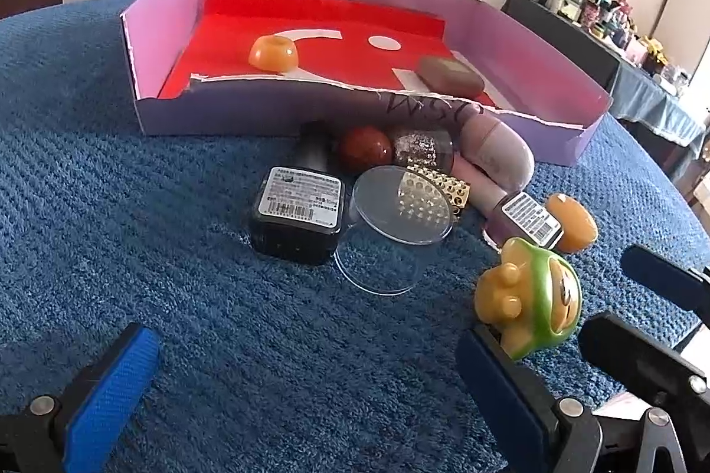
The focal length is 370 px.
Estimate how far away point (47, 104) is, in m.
0.192
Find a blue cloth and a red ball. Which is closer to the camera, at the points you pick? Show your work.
Blue cloth: pixel (300, 397), depth: about 10.6 cm
Red ball: pixel (365, 147), depth: about 16.6 cm
Depths: 10.6 < 16.6
Answer: blue cloth
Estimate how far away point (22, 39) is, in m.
0.276
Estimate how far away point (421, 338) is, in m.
0.126
